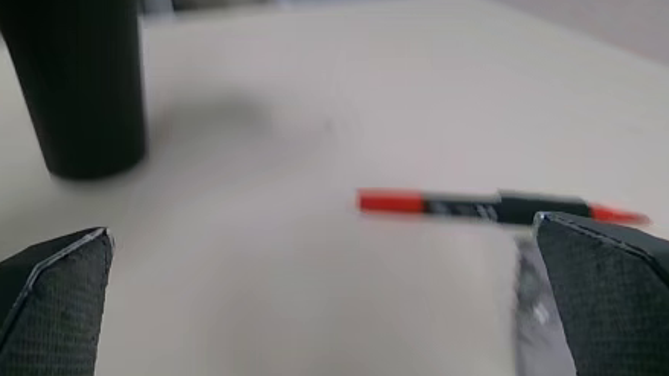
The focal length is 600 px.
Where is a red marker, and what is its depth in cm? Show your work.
Location: (509, 207)
Edge pixels: (360, 205), (631, 212)
Size in pixels = sqrt((631 - 360)**2 + (212 - 205)**2) = 271 px
Real size ~ 13.6 cm
Distance from the camera = focal length * real size / size in pixels = 600 * 13.6 / 271 = 30.1 cm
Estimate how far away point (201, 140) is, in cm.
38.7
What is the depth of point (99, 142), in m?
0.332
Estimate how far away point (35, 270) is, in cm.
7.4
